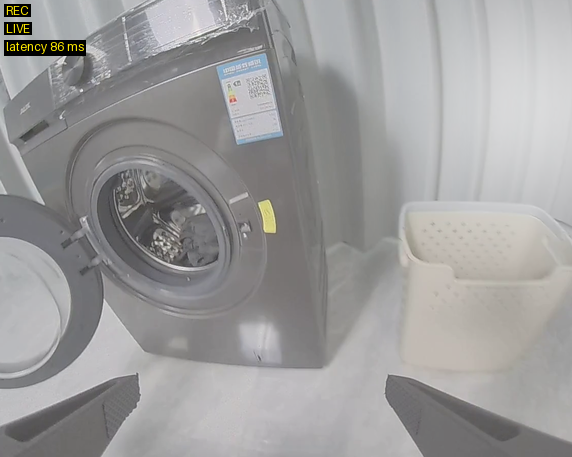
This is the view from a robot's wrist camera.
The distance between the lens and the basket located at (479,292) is 17.4 inches.
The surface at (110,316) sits 38.1 inches from the camera.
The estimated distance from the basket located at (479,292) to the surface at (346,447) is 16.8 inches.
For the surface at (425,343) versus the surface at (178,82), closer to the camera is the surface at (178,82).
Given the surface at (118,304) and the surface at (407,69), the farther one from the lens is the surface at (407,69).
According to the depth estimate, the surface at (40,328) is 16.4 inches from the camera.
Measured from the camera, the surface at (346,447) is 18.5 inches away.
